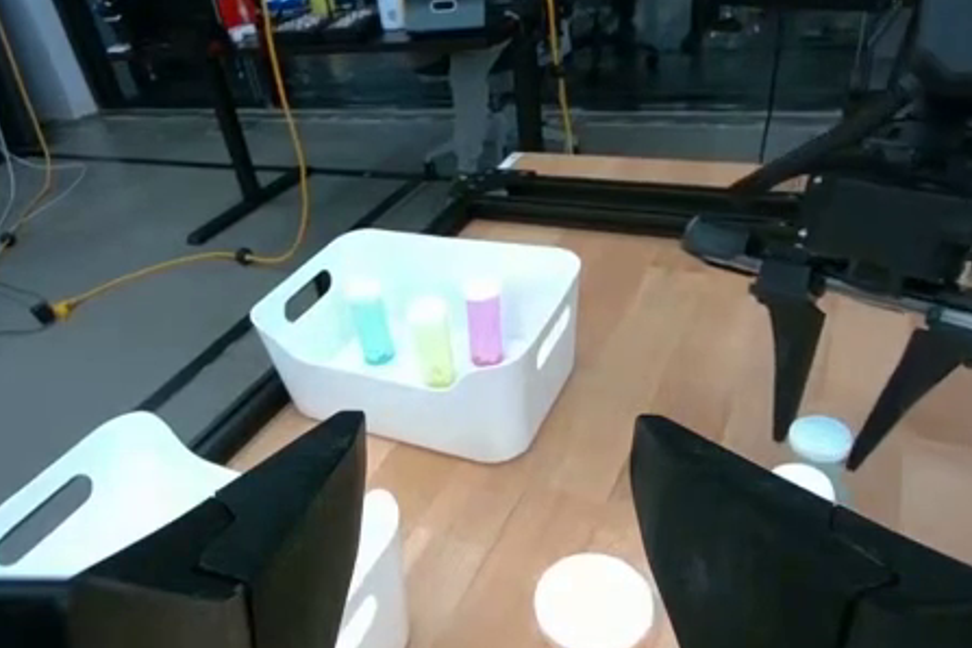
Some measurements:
Would 'it's to the right of the white cap at x=594, y=601' be a correct hint for locating the small bottle at x=429, y=307 in this photo? Answer: no
In the unaltered camera image, is the white cap at x=594, y=601 to the right or left of the gripper? Answer: right
If the two objects were actually the same size, which would look smaller in the image, the white cap at x=594, y=601 or the small bottle at x=429, y=307? Answer: the small bottle
Applying a synthetic depth-of-field filter focused right near the lens, which would lose more detail, the small bottle at x=429, y=307 or the white cap at x=594, y=601? Answer: the small bottle
